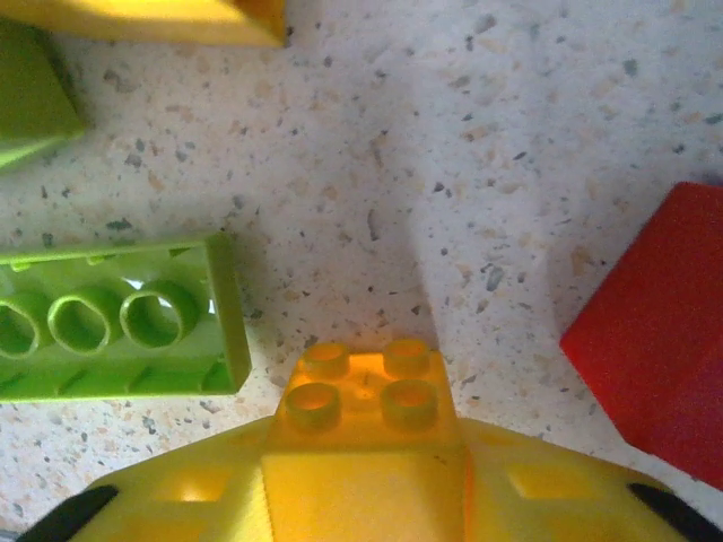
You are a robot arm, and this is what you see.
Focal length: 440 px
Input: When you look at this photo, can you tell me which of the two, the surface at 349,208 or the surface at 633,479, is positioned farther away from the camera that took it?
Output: The surface at 349,208
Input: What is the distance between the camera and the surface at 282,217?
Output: Roughly 90 millimetres
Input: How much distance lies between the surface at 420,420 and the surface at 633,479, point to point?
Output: Roughly 32 millimetres
